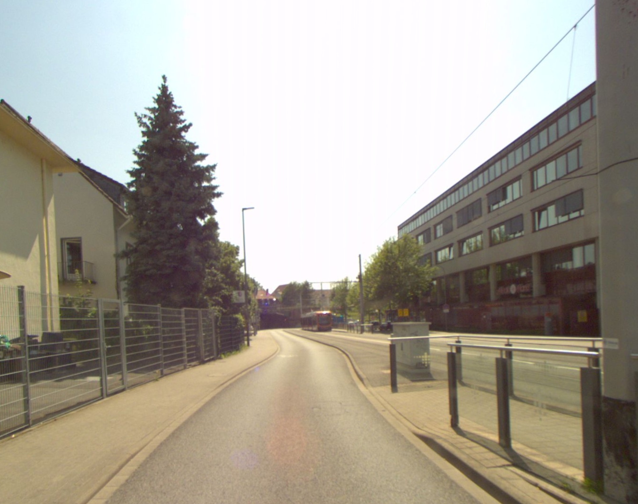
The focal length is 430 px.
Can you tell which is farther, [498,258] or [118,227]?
[498,258]

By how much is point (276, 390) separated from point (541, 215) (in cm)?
3749

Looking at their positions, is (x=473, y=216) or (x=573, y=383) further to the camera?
(x=473, y=216)

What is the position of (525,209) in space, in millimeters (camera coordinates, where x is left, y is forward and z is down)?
(-18109, 42387, -3310)

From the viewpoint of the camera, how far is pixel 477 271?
175 ft

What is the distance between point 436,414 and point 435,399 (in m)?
1.42

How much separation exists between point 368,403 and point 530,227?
122 feet

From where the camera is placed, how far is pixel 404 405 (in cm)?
846

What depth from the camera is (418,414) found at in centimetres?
766

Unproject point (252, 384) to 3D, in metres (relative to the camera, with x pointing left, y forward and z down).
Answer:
(1.84, 11.37, 3.65)

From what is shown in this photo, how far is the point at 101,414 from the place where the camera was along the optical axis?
713 centimetres

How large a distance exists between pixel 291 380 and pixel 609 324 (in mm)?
10575

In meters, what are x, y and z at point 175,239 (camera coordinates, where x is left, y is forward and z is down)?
(6.21, 18.23, -0.54)

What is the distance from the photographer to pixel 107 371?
27.3 feet

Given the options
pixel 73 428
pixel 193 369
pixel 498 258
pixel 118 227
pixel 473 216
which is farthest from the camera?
pixel 473 216

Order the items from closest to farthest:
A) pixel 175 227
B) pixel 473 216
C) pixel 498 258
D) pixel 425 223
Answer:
pixel 175 227 → pixel 498 258 → pixel 473 216 → pixel 425 223

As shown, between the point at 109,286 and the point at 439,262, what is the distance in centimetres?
4984

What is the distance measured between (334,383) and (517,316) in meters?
33.9

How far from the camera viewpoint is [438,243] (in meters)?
62.4

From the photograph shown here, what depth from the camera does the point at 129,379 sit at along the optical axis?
367 inches

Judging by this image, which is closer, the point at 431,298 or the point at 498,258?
the point at 498,258

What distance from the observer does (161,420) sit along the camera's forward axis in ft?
22.7

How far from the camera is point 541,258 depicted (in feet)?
135
